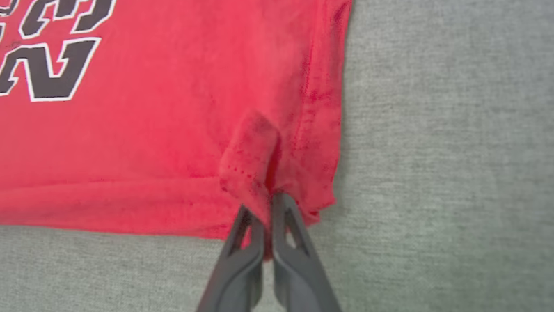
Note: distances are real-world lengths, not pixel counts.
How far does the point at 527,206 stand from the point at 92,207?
182 millimetres

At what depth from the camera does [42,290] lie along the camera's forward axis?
0.164 meters

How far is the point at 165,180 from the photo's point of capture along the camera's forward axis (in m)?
0.152

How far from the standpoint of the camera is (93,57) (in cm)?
19.8

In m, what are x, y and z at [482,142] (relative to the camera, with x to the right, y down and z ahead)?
(0.076, -0.005, 0.129)

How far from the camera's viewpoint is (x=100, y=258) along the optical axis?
0.519 feet

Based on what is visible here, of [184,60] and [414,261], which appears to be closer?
[414,261]

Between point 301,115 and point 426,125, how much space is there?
1.93 inches

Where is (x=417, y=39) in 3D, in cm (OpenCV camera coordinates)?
(5.9, -4.9, 14.9)

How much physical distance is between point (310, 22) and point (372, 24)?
0.091 ft

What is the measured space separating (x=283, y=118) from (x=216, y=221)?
52mm

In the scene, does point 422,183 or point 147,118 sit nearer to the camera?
point 422,183

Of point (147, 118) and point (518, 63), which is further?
point (147, 118)

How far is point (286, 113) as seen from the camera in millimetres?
142

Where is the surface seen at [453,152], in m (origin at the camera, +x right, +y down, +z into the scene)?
(0.066, -0.001, 0.130)

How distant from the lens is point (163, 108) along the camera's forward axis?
6.60 inches

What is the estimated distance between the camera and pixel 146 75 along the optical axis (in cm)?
18.0

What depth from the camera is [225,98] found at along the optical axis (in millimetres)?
159

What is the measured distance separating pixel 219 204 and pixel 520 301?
0.114m

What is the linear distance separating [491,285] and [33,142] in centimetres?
22.8

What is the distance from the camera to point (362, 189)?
0.134m
